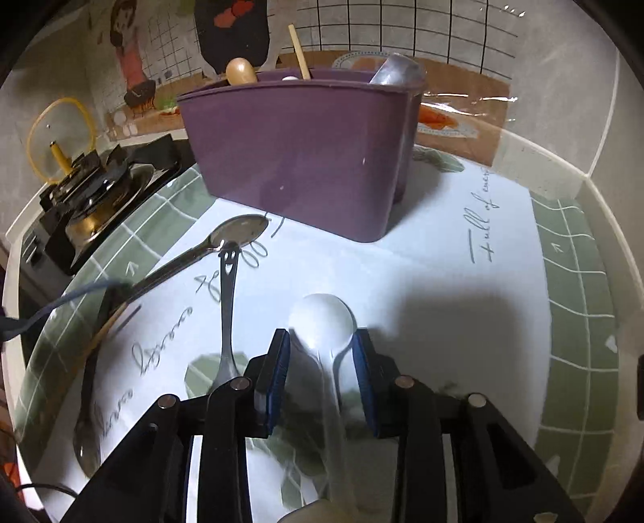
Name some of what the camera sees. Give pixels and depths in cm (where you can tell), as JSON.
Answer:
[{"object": "small steel spoon", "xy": [228, 306], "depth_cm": 14.6}, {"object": "dark spoon", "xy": [87, 402]}, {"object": "long metal spoon", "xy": [242, 231], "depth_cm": 18.3}, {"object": "white spoon", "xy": [322, 322], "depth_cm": 12.3}, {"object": "purple utensil holder", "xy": [298, 161], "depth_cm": 14.0}]

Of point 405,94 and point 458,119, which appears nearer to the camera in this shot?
point 405,94

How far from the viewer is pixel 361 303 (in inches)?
5.58

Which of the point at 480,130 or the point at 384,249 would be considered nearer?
the point at 384,249

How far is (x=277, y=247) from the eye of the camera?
0.172m

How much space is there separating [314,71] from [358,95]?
0.102 meters

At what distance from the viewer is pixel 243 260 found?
167mm

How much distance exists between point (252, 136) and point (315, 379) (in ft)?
0.494

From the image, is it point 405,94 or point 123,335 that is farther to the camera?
point 123,335

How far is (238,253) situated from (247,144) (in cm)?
7.8

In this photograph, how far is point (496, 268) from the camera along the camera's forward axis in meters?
0.149

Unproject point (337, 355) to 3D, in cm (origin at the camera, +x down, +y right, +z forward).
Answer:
(4.1, 0.8, 12.0)

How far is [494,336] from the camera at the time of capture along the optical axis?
12.0 cm

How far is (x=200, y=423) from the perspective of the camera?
0.211 feet

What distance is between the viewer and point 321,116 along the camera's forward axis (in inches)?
4.28

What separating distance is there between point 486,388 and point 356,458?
3.09 inches

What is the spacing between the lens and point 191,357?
0.125m

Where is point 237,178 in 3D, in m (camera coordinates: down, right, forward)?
(-0.075, -0.067, 0.180)
